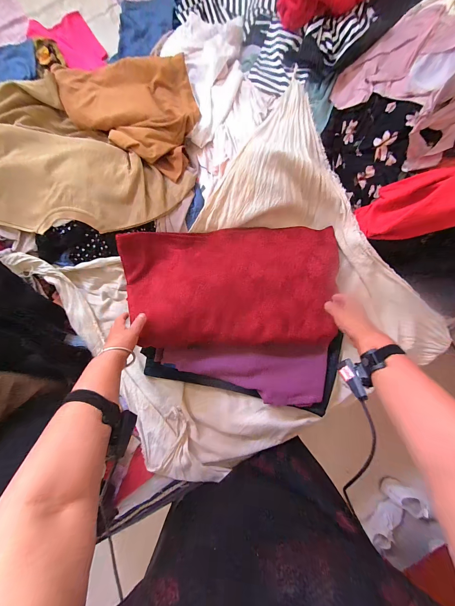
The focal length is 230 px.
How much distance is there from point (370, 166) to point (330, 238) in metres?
0.202

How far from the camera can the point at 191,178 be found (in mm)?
632

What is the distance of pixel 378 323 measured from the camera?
60.3 cm

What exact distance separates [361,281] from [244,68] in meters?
0.674

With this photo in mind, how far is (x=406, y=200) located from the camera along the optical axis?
0.542 meters

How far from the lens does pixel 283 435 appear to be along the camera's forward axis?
626mm

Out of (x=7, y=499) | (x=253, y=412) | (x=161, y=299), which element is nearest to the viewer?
(x=7, y=499)

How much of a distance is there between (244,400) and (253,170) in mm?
600

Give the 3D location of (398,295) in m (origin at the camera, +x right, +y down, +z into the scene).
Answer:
(0.434, -0.020, 0.594)

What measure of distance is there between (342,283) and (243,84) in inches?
23.90

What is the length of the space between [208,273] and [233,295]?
8.4cm

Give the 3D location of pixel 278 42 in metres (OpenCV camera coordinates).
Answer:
(0.140, -0.711, 0.636)

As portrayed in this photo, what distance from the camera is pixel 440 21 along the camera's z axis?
0.551m

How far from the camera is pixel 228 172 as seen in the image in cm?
60.0

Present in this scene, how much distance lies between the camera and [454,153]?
1.799ft

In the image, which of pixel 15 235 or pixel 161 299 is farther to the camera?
pixel 15 235

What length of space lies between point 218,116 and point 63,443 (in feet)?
2.554

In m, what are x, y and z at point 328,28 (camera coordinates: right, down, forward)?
(0.267, -0.723, 0.614)

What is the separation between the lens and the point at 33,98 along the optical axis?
2.179 feet

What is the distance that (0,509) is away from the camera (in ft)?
0.780

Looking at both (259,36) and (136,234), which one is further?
(259,36)

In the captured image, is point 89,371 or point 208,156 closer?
point 89,371

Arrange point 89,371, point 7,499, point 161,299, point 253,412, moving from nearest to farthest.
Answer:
1. point 7,499
2. point 89,371
3. point 161,299
4. point 253,412
